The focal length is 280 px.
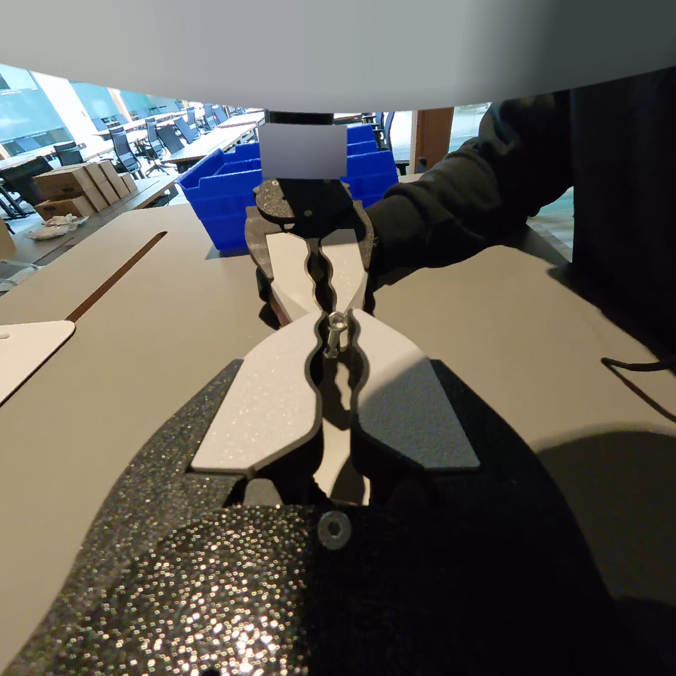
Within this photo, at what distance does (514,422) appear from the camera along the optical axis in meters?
0.19

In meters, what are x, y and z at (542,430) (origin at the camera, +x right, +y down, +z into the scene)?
(0.134, 0.060, 0.186)

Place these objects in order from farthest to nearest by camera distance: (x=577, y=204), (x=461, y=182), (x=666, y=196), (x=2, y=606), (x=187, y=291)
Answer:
1. (x=187, y=291)
2. (x=461, y=182)
3. (x=577, y=204)
4. (x=666, y=196)
5. (x=2, y=606)

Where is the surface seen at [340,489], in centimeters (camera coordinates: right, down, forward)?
(0.1, 9.3, 17.4)

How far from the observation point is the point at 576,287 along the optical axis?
0.924ft

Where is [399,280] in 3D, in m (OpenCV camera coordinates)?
(0.071, -0.067, 0.327)

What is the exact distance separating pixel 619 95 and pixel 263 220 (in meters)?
0.26

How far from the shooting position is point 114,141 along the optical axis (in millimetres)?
4510

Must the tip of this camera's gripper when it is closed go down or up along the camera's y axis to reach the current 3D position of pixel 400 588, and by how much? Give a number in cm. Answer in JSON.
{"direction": "down", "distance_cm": 4.8}

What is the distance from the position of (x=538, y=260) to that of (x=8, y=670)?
18.78 inches

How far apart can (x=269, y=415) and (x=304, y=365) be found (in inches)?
0.88

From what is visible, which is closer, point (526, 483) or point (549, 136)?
point (526, 483)

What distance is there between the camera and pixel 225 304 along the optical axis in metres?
0.33

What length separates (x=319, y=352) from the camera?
101mm

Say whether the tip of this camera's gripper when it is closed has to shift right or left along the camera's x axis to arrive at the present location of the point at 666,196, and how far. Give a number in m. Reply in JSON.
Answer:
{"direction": "right", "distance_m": 0.220}

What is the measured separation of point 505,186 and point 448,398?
1.133ft

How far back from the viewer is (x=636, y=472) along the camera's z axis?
16.2 cm

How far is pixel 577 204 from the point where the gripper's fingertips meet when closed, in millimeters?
293

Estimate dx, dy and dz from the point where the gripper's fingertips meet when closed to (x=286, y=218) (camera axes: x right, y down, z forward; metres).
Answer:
(-0.036, -0.075, 0.056)

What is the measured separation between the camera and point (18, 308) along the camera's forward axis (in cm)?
38.5

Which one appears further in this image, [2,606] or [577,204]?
[577,204]

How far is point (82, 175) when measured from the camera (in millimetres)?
2033

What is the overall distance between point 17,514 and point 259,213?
258 mm

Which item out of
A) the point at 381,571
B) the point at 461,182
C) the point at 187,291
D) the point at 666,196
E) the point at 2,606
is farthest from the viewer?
the point at 187,291

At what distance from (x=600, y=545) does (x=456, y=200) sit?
310 mm

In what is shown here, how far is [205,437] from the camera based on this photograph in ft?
0.23

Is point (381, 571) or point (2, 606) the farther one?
point (2, 606)
